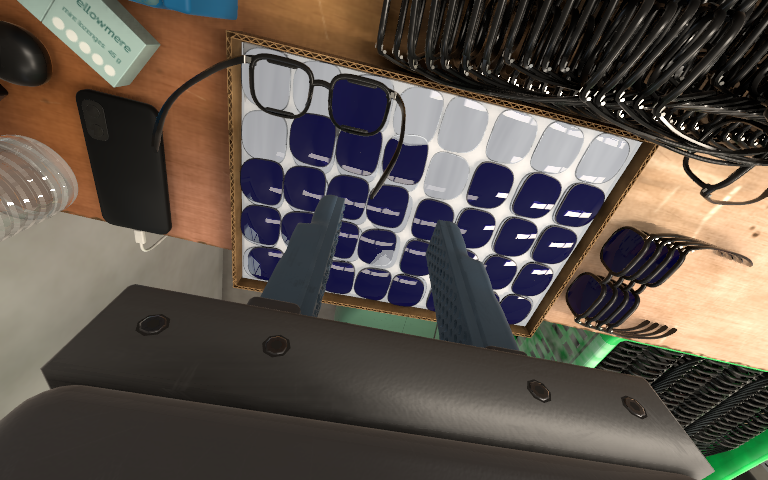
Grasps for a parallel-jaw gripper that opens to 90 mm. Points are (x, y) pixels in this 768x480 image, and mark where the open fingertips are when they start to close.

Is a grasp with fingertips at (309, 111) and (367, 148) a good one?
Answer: No

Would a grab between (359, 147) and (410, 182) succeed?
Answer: Yes

